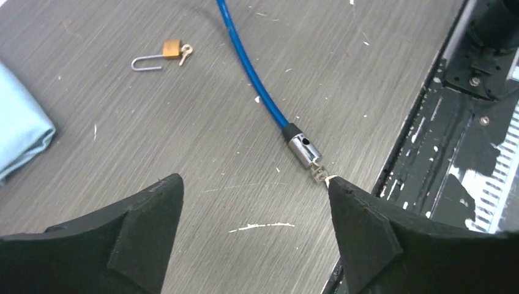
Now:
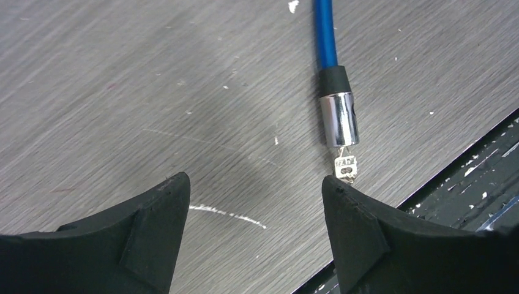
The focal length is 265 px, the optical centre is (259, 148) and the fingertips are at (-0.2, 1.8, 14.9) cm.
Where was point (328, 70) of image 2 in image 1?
[285, 128]
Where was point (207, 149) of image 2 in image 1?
[240, 190]
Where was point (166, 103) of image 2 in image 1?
[209, 173]
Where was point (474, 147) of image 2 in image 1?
[407, 123]
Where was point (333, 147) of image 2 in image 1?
[309, 165]
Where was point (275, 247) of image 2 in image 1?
[306, 236]
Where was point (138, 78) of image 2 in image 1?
[191, 166]
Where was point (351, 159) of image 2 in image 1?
[321, 168]
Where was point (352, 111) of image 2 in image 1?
[308, 142]
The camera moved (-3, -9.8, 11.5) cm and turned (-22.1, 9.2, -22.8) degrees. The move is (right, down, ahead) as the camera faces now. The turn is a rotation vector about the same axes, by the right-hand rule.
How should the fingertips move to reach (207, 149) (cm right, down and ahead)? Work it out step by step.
Same point in image 1: (240, 190)
Lens distortion: small
Corrected for the turn = (240, 190) rotated by (22.1, -9.2, 22.8) degrees = (201, 68)
Parallax in y = 68 - 149 = -81 px
Pixels from centre = 68 - 148 = -80 px
Depth = (focal length * move down - pixels from centre * move ahead) / parallax = (265 * (-9.8) - (-80) * 11.5) / (-81) = (-2597 - (-920)) / (-81) = -1677 / (-81) = 20.7 cm
Right of the camera = (x - centre x) * depth / focal length = (207 - 259) * 20.7 / 265 = -4.1 cm
Down from the camera = (y - centre y) * depth / focal length = (149 - 148) * 20.7 / 265 = 0.1 cm
From the fingertips = (right, down, depth) - fingertips = (-4.1, 0.1, 20.7) - (-0.2, 1.8, 14.9) = (-3.9, -1.7, 5.8) cm
Between the fingers? no
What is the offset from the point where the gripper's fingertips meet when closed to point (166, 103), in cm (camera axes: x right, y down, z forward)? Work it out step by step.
Same point in image 1: (209, 173)
Lens distortion: small
Corrected for the turn = (209, 173) rotated by (22.1, -9.2, 22.8) degrees = (175, 36)
Parallax in y = 36 - 103 = -67 px
Pixels from centre = 36 - 148 = -112 px
Depth = (focal length * move down - pixels from centre * move ahead) / parallax = (265 * (-9.8) - (-112) * 11.5) / (-67) = (-2597 - (-1288)) / (-67) = -1309 / (-67) = 19.5 cm
Right of the camera = (x - centre x) * depth / focal length = (166 - 259) * 19.5 / 265 = -6.8 cm
Down from the camera = (y - centre y) * depth / focal length = (103 - 148) * 19.5 / 265 = -3.3 cm
From the fingertips = (right, down, depth) - fingertips = (-6.8, -3.3, 19.5) - (-0.2, 1.8, 14.9) = (-6.6, -5.1, 4.6) cm
Between the fingers? no
